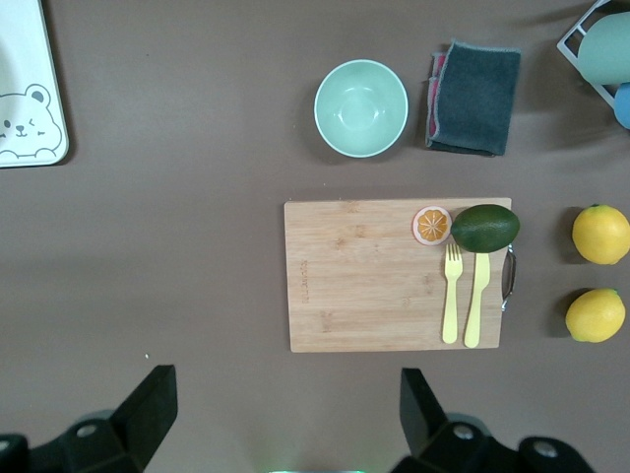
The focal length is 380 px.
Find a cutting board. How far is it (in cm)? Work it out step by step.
Pixel: (385, 280)
Edges: (397, 199), (399, 350)
Apparent size = √((399 - 397)² + (350 - 199)²) = 151 px
True size ≈ 23.7 cm
Distance from the camera = focal length × true size / apparent size = 380 × 23.7 / 151 = 59.6 cm
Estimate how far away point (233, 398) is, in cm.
63.6
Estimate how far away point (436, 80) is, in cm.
51.5
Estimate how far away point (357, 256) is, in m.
0.565
